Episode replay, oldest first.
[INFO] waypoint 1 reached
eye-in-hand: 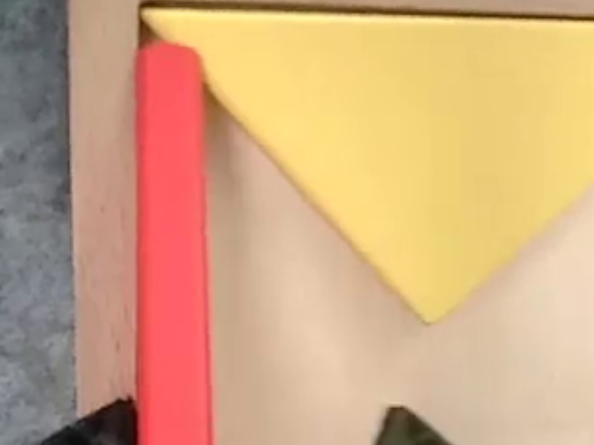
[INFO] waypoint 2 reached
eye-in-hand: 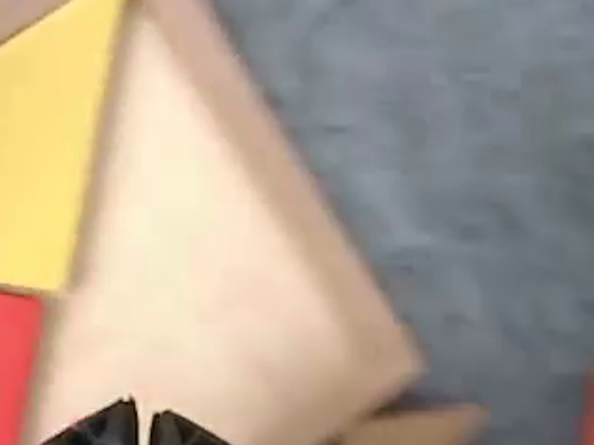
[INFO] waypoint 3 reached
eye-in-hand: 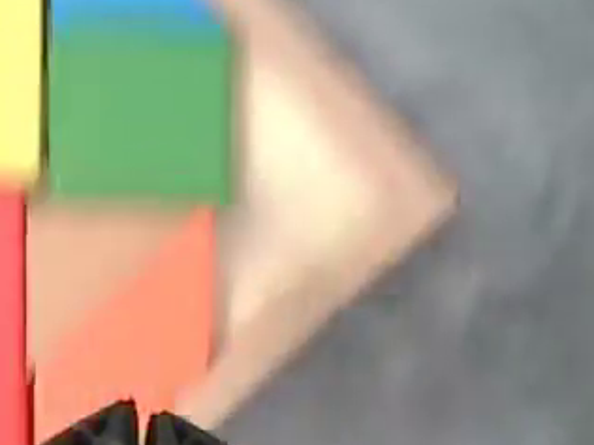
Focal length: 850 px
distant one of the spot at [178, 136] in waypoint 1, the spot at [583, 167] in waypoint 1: The spot at [583, 167] in waypoint 1.
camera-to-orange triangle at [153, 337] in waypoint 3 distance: 17.0 centimetres.
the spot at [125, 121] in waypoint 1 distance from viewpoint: 13.1 centimetres.
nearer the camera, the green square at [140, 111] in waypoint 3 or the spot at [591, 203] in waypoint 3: The green square at [140, 111] in waypoint 3.
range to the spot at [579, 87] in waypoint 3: 19.4 centimetres.
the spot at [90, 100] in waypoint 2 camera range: 18.1 centimetres.
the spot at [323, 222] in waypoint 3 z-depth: 18.4 centimetres.
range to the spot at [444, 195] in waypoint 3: 18.3 centimetres.
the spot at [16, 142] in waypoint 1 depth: 13.4 centimetres.
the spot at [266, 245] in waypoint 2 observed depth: 19.7 centimetres.
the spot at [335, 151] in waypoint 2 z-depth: 20.6 centimetres.
